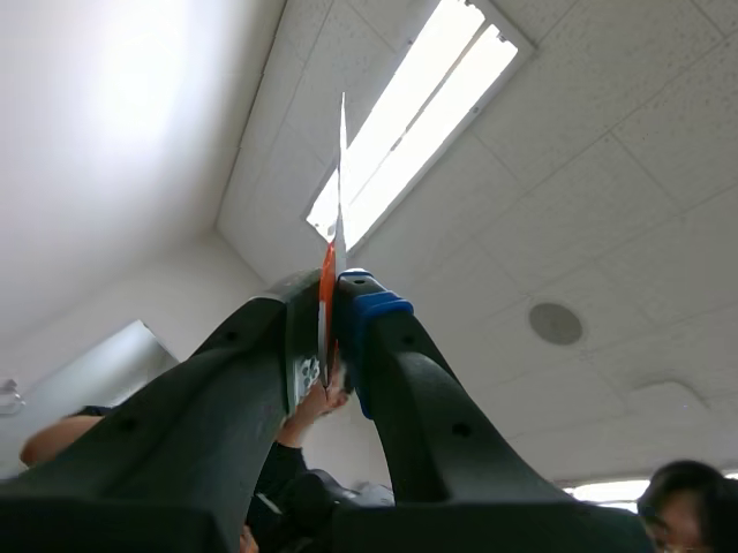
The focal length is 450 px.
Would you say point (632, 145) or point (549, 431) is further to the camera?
point (549, 431)

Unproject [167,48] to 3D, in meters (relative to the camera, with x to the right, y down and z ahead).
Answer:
(-0.599, -0.648, 1.283)

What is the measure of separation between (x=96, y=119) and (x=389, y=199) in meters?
0.97

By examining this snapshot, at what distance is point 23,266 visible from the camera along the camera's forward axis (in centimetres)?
160.4

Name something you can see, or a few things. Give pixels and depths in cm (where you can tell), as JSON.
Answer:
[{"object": "thin white-and-orange plate", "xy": [343, 173]}, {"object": "ceiling light", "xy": [415, 104], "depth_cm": 141.5}]

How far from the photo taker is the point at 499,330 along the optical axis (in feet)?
5.88

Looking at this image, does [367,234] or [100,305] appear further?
[100,305]

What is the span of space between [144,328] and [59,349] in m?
0.37

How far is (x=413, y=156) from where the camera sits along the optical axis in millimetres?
1532

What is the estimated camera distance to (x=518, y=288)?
1.62m

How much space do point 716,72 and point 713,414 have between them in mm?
1104

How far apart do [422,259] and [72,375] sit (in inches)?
67.60

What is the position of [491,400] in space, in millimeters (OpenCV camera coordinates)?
(533, 584, 2077)

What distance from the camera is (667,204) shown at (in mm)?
1189

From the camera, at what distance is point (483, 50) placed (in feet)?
3.98

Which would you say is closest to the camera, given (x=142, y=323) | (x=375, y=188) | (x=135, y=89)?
(x=135, y=89)

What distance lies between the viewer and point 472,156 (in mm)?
1425

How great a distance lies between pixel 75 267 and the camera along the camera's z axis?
185.3 cm
